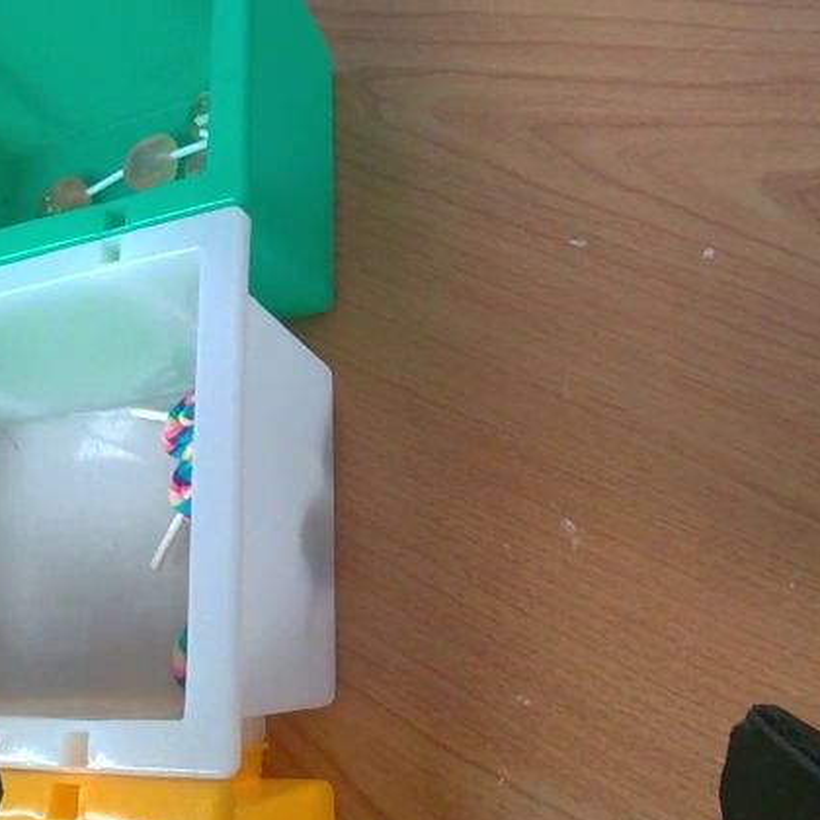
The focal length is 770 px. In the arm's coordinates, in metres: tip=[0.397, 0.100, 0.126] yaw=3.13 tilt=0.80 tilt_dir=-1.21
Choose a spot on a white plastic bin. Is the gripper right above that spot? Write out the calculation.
White plastic bin: at (6, 512)
Spot straight below the gripper: (521, 715)
Error right in the image ~ -0.179 m
Error up in the image ~ 0.066 m
Image right, in the arm's axes = (cos(yaw), sin(yaw)) = (cos(3.13), sin(3.13)) = (-1.000, 0.012)
Image up, in the arm's axes = (-sin(yaw), cos(yaw)) = (-0.012, -1.000)
Move = error right * image right + error up * image up = -0.179 * (-1.000, 0.012) + 0.066 * (-0.012, -1.000) = (0.178, -0.068) m
Target = tip + move = (0.397, 0.100) + (0.178, -0.068) = (0.575, 0.032) m
Length of the move = sqrt(0.178**2 + (-0.068)**2) = 0.191 m
Lined up (within 0.02 m)? 0.191 >= 0.02, so no
